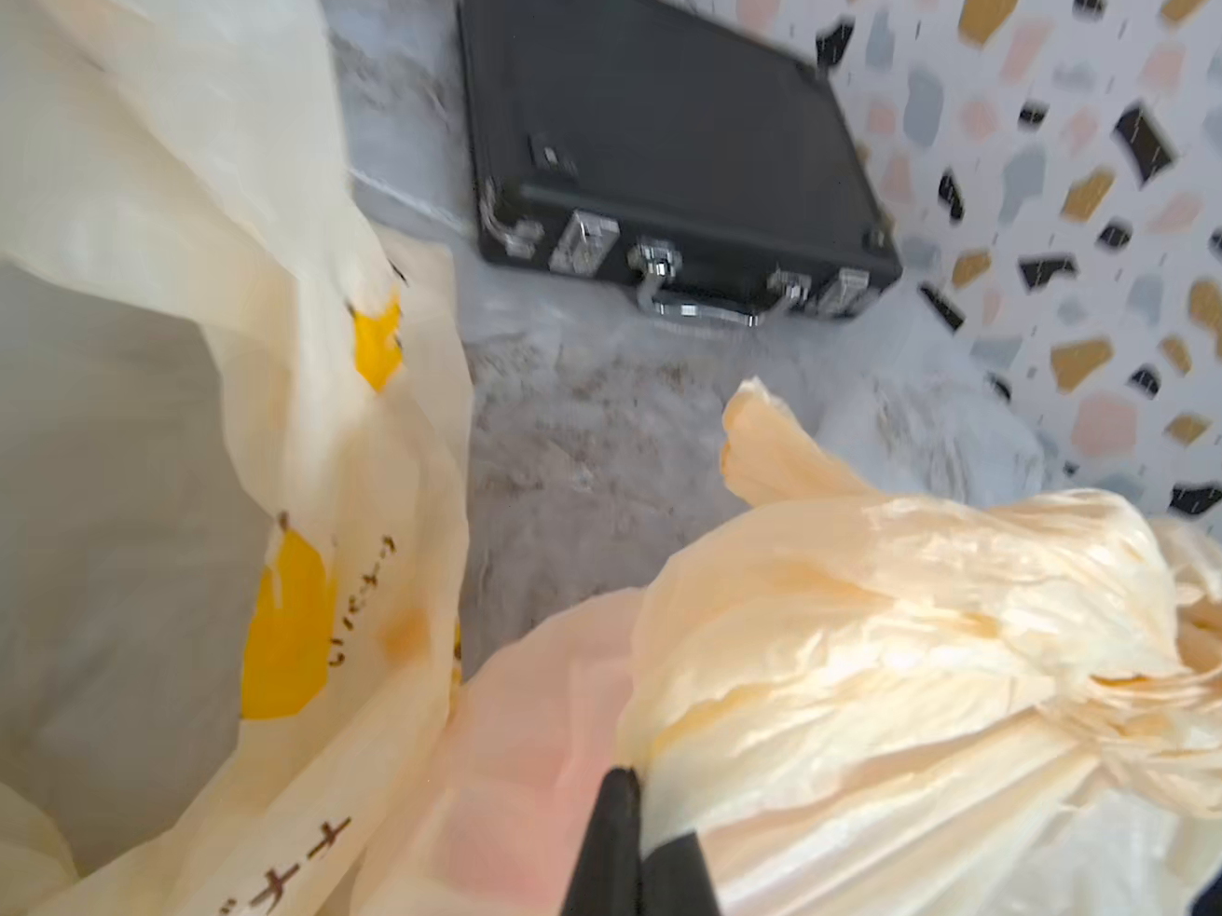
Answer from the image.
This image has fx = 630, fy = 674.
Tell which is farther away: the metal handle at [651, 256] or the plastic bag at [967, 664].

the metal handle

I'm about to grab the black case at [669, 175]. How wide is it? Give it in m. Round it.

0.30 m

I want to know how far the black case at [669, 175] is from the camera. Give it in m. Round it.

0.36 m

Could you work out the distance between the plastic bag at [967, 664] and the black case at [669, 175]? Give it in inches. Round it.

12 in

